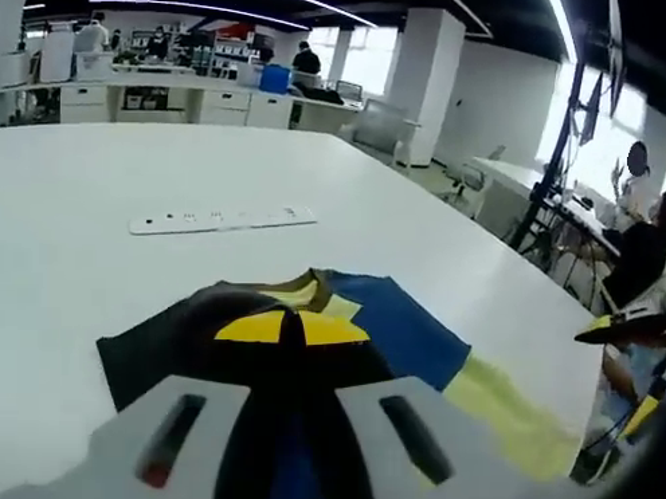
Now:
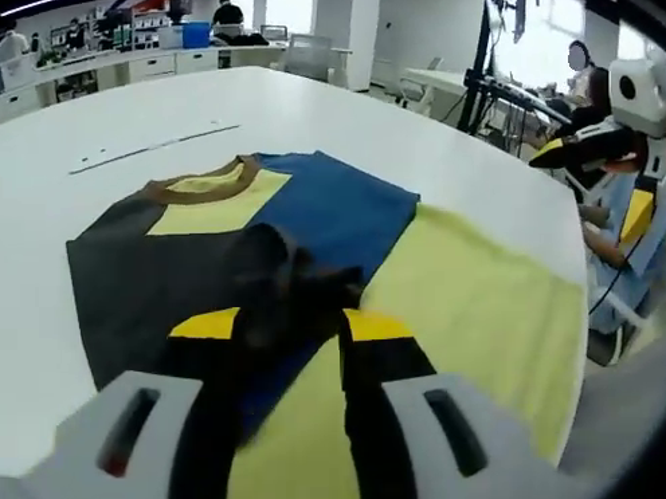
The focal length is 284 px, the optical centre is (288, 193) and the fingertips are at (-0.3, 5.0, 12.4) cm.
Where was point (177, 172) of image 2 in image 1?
[249, 274]
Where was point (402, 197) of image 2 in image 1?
[455, 347]
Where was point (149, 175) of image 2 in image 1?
[218, 268]
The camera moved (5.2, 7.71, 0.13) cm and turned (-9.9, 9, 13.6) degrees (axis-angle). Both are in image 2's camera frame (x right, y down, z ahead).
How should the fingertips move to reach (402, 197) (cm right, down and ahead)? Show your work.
Same point in image 1: (455, 347)
Lens distortion: too large to triangulate
Depth ≈ 28.8 cm
Right of the camera ≈ 12.2 cm
Down from the camera ≈ 0.4 cm
Offset = (right, down, depth) - fingertips = (12.2, 0.4, 28.8) - (-0.3, 5.0, 12.4) = (12.5, -4.6, 16.4) cm
Would closing now pinch that exact spot? no
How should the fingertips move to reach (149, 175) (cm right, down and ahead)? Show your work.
Same point in image 1: (218, 268)
Lens distortion: too large to triangulate
Depth ≈ 31.1 cm
Right of the camera ≈ -16.6 cm
Down from the camera ≈ -2.2 cm
Offset = (right, down, depth) - fingertips = (-16.6, -2.2, 31.1) - (-0.3, 5.0, 12.4) = (-16.3, -7.2, 18.7) cm
Would closing now pinch that exact spot? no
